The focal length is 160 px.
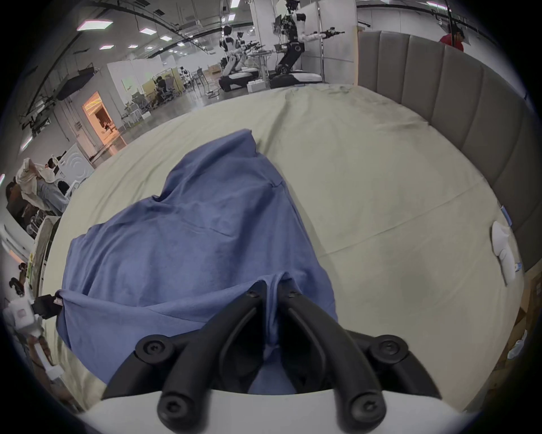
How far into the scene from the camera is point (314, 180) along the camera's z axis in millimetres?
211

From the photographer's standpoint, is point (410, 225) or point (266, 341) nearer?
point (266, 341)

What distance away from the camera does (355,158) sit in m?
0.229

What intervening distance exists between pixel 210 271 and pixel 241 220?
0.064 metres

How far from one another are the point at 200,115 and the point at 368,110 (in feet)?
1.931

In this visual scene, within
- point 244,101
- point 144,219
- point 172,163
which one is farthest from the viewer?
point 244,101

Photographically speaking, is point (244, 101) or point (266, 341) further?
point (244, 101)

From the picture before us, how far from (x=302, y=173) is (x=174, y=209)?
19.1 cm

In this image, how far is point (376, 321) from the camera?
106 millimetres

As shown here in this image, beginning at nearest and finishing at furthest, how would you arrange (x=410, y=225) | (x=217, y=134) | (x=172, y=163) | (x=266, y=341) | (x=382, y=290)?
1. (x=266, y=341)
2. (x=382, y=290)
3. (x=410, y=225)
4. (x=172, y=163)
5. (x=217, y=134)

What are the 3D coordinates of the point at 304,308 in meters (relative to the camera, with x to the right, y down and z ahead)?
(0.017, 0.047, 0.072)

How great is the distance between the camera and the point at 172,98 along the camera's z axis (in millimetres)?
4269

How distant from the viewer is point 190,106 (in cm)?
265.5

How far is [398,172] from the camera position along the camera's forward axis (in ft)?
0.664

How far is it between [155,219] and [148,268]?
0.078m

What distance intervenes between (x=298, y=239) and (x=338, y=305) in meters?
0.075

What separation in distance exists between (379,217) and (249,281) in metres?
0.163

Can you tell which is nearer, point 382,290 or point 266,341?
point 266,341

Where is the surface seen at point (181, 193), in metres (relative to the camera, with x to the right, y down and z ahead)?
(-0.132, -0.035, 0.213)

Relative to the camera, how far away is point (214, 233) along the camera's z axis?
0.171 m

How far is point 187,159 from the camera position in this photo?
250 millimetres

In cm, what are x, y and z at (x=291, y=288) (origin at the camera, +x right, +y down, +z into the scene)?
(1.3, 4.5, 9.6)

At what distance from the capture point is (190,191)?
0.213 m
